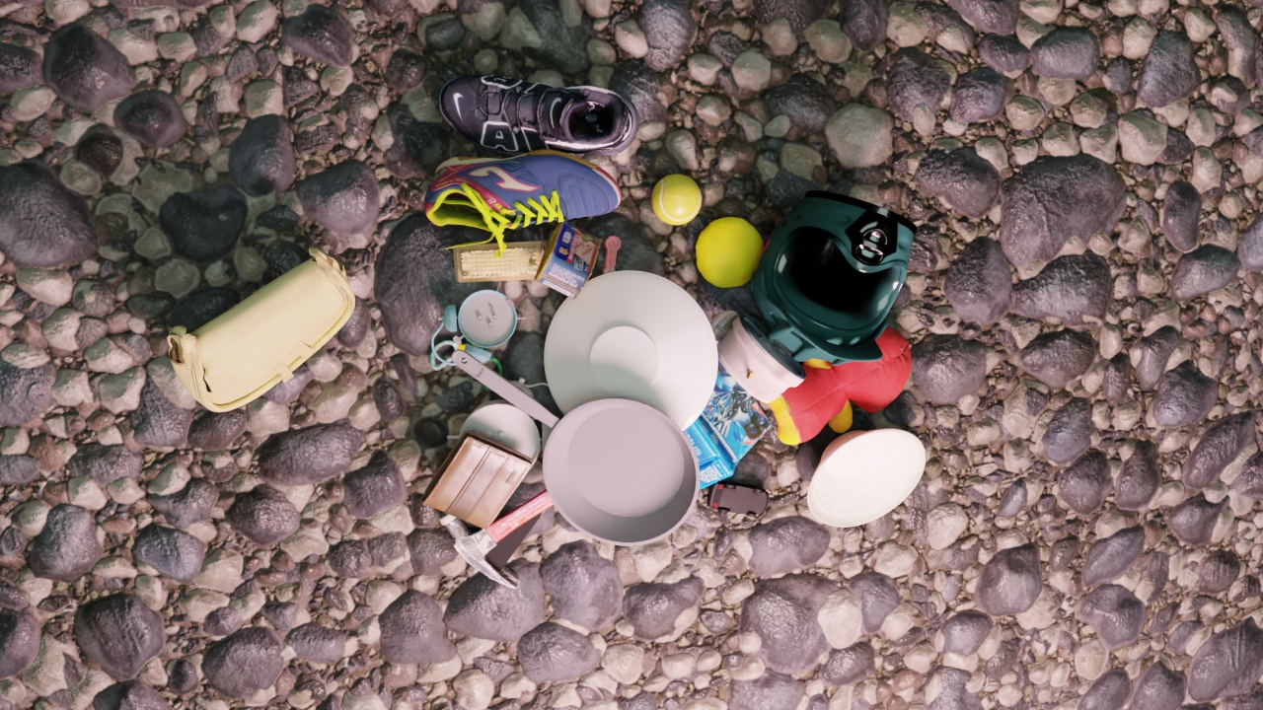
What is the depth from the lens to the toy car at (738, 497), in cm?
127.0
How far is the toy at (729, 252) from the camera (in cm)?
120.6
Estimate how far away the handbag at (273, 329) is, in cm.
108.6
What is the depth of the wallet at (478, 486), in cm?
116.4
